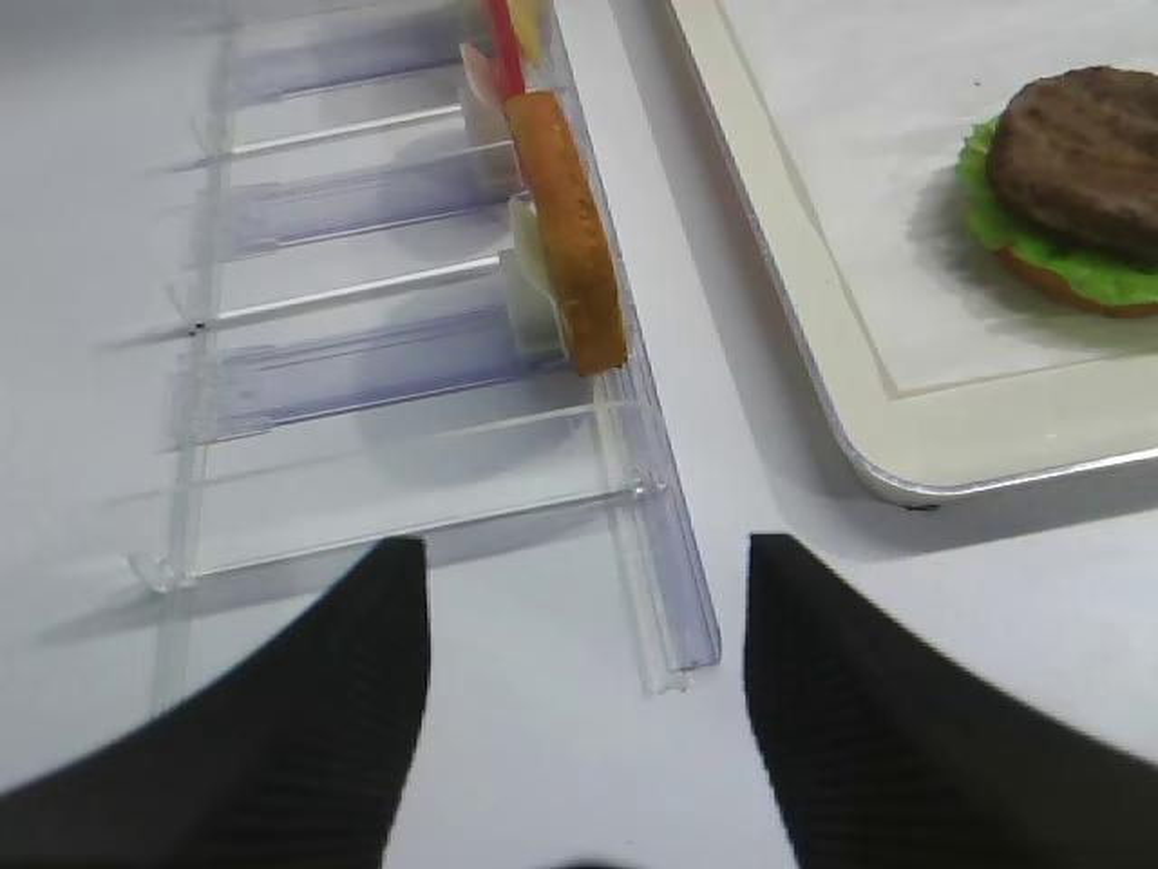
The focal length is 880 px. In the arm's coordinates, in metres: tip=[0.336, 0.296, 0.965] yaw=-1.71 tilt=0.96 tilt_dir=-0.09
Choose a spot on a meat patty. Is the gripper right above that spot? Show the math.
Meat patty: at (1075, 143)
Spot straight below the gripper: (623, 804)
Error right in the picture ~ 0.173 m
Error up in the picture ~ 0.211 m
Picture right, in the arm's axes = (cos(yaw), sin(yaw)) = (cos(-1.71), sin(-1.71)) = (-0.139, -0.990)
Picture up, in the arm's axes = (-sin(yaw), cos(yaw)) = (0.990, -0.139)
Move = error right * picture right + error up * picture up = 0.173 * (-0.139, -0.990) + 0.211 * (0.990, -0.139) = (0.185, -0.201) m
New position = tip + move = (0.336, 0.296) + (0.185, -0.201) = (0.521, 0.095) m
Length of the move = sqrt(0.185**2 + (-0.201)**2) = 0.273 m
Lined up (within 0.02 m)? 0.273 >= 0.02, so no
